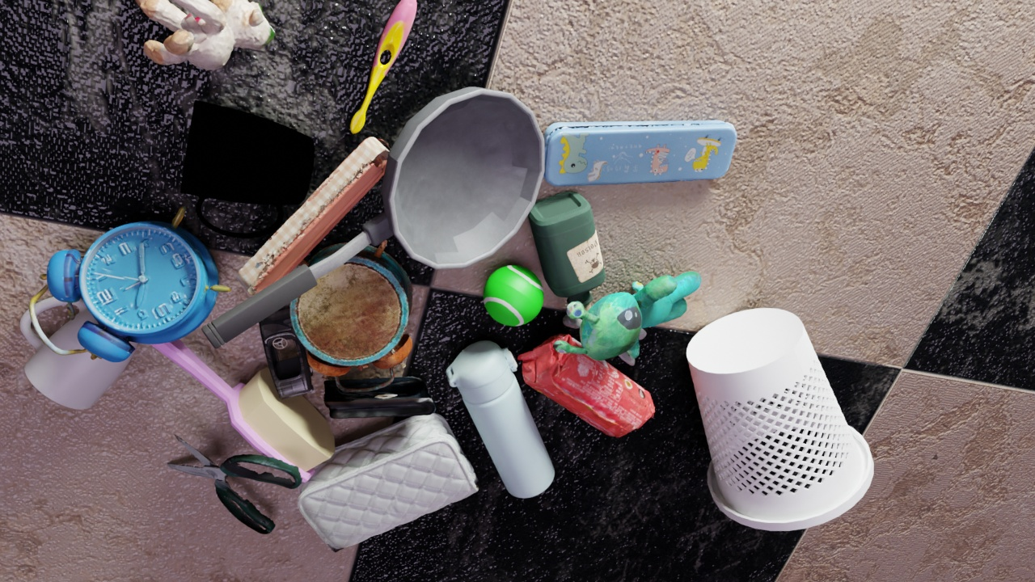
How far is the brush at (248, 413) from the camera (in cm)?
77.2
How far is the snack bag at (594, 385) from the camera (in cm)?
86.6
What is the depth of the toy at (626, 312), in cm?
81.3
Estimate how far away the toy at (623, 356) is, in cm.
86.4
